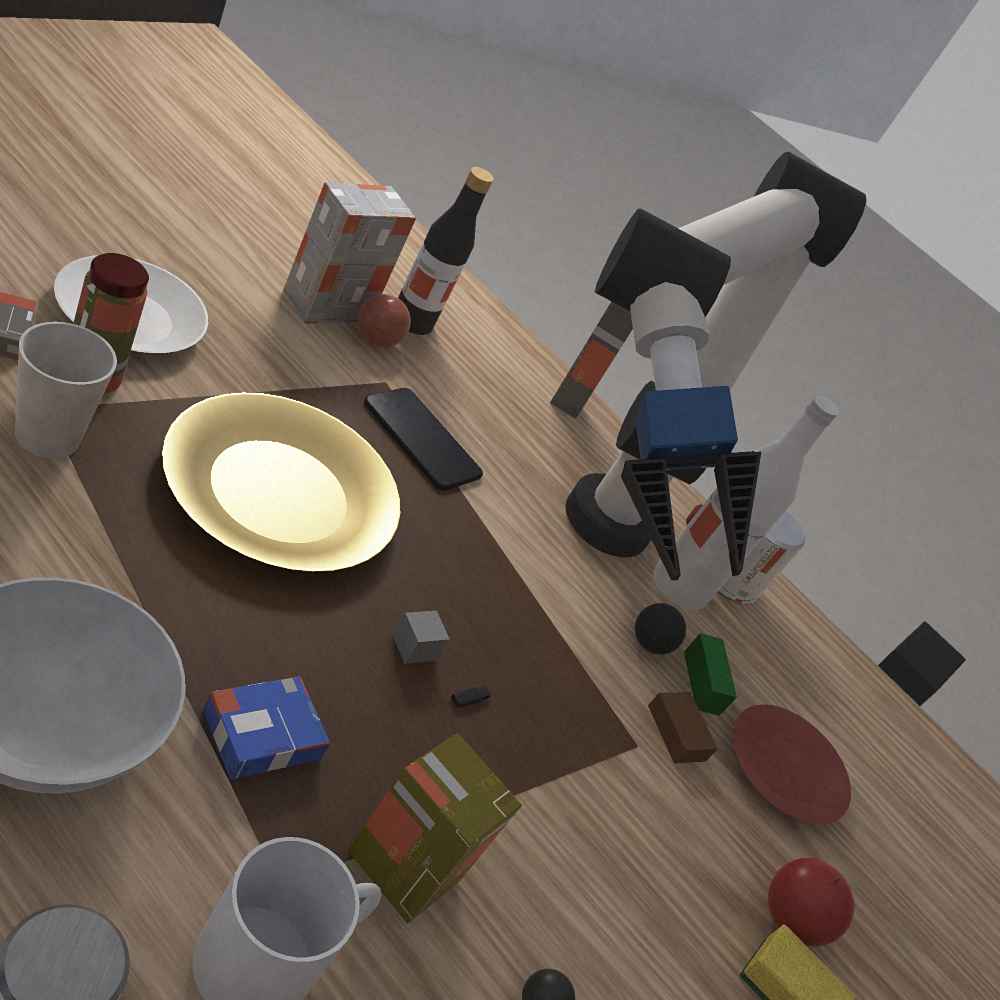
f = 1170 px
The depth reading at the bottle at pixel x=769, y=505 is 1.28m.
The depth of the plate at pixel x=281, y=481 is 1.24m.
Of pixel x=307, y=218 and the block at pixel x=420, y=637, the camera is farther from pixel x=307, y=218.
